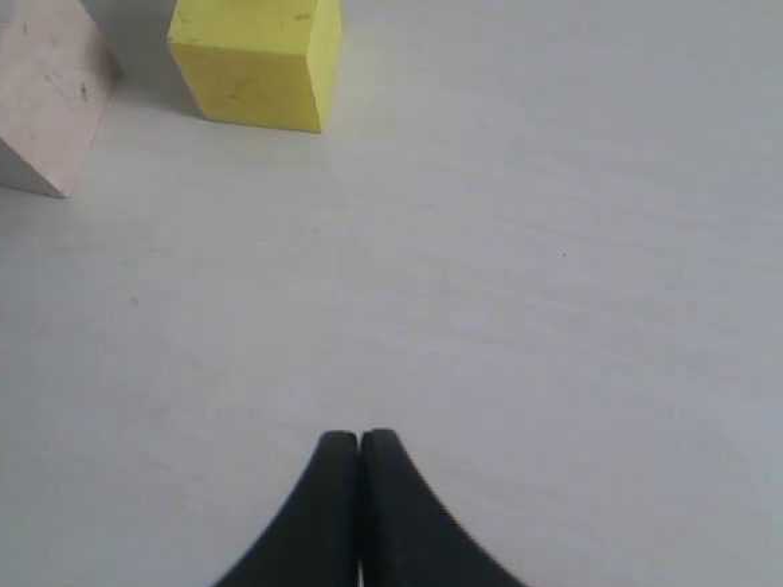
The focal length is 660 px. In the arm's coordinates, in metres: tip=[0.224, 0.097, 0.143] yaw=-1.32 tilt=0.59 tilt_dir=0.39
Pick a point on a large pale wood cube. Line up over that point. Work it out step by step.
Large pale wood cube: pixel (20, 73)
Going straight down, the gripper lands at: (381, 465)
Error right in the image ≈ -0.147 m
Error up in the image ≈ 0.153 m
Image right, in the arm's axes = (cos(yaw), sin(yaw)) = (cos(-1.32), sin(-1.32)) = (0.248, -0.969)
Image up, in the arm's axes = (-sin(yaw), cos(yaw)) = (0.969, 0.248)
Move = error right × image right + error up × image up = -0.147 × (0.248, -0.969) + 0.153 × (0.969, 0.248) = (0.112, 0.180) m
Target = tip + move = (0.224, 0.097) + (0.112, 0.180) = (0.336, 0.277) m
Distance to move = √(0.112² + 0.180²) = 0.212 m
Lined up to begin with (within 0.02 m)? 0.212 ≥ 0.02, so no
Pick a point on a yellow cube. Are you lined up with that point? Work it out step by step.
Yellow cube: pixel (255, 59)
Going straight down, the gripper lands at: (381, 465)
Error right in the image ≈ -0.053 m
Error up in the image ≈ 0.165 m
Image right, in the arm's axes = (cos(yaw), sin(yaw)) = (cos(-1.32), sin(-1.32)) = (0.248, -0.969)
Image up, in the arm's axes = (-sin(yaw), cos(yaw)) = (0.969, 0.248)
Move = error right × image right + error up × image up = -0.053 × (0.248, -0.969) + 0.165 × (0.969, 0.248) = (0.147, 0.092) m
Target = tip + move = (0.224, 0.097) + (0.147, 0.092) = (0.371, 0.189) m
Distance to move = √(0.147² + 0.092²) = 0.173 m
Lined up (within 0.02 m)? 0.173 ≥ 0.02, so no
